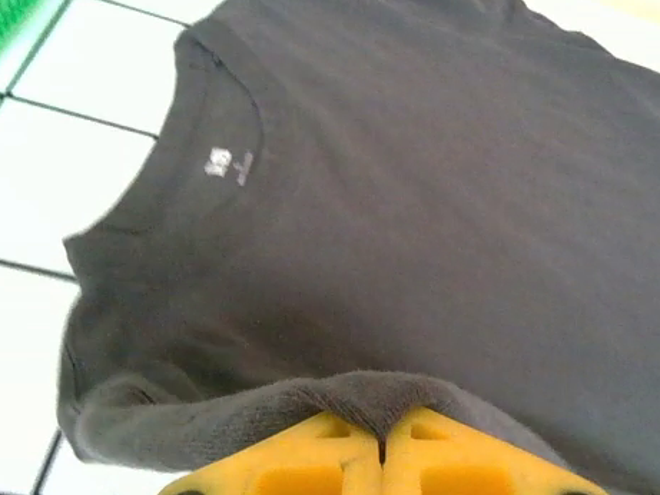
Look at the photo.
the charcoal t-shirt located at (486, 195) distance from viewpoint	382 mm.
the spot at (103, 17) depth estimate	379 mm.
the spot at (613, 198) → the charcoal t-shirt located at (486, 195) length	109 mm.
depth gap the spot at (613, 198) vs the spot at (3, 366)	141 mm.
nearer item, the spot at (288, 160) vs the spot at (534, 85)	The spot at (288, 160).
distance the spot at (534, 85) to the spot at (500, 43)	49 mm.
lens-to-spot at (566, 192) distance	401 mm.
